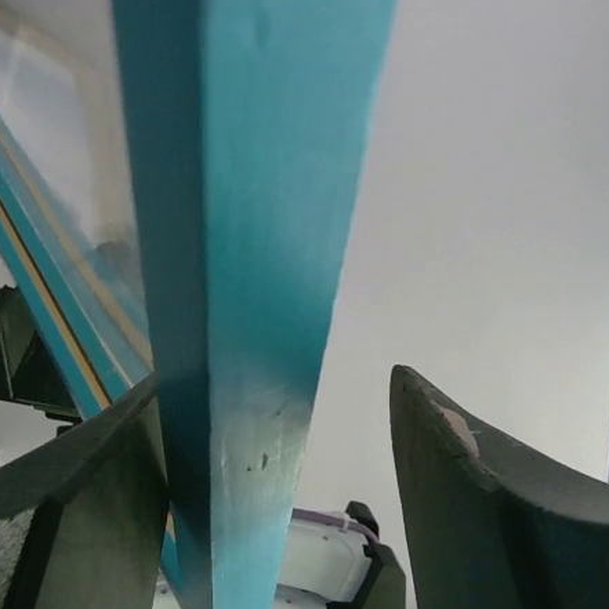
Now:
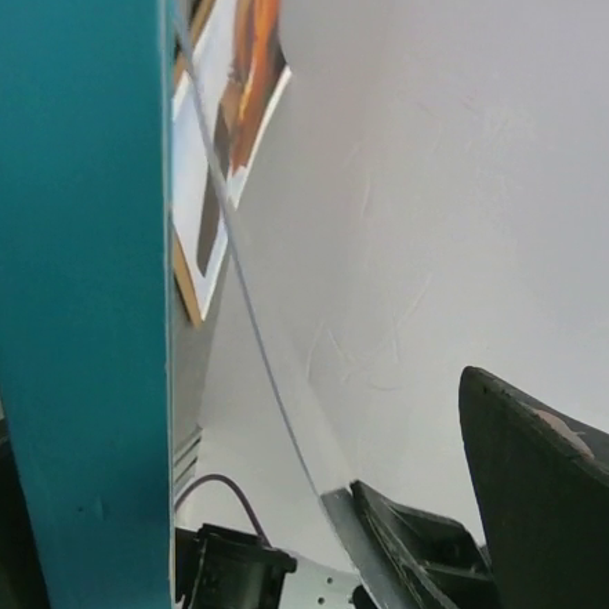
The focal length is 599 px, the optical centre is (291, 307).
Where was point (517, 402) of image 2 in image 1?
on the gripper
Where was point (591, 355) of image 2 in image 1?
[380, 296]
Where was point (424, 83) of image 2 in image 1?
hidden
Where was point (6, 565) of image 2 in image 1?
on the gripper
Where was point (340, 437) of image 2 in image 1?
hidden
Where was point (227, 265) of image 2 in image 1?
out of view
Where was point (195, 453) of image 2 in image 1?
out of view
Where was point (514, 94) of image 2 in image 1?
hidden
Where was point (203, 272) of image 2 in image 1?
out of view
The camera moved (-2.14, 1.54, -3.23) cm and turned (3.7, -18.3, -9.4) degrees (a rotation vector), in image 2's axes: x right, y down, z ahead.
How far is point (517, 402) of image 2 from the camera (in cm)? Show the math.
Same point in image 1: it moves with the camera, so can't triangulate
Estimated depth ≈ 11.4 cm
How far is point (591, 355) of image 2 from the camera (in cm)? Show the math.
Same point in image 1: (380, 296)
Lens distortion: small
With the camera's turn undone = (380, 296) rotated by (-3.7, 18.3, 9.4) degrees = (590, 369)
Shift in y = 369 - 355 = 14 px
Pixels from centre = 369 - 307 = 62 px
Depth = (focal length × move down - pixels from centre × move ahead) / shift = (599 × 1.54 - 62 × (-3.23)) / 14 = (922.46 - (-200.26)) / 14 = 1122.72 / 14 = 80.2 cm
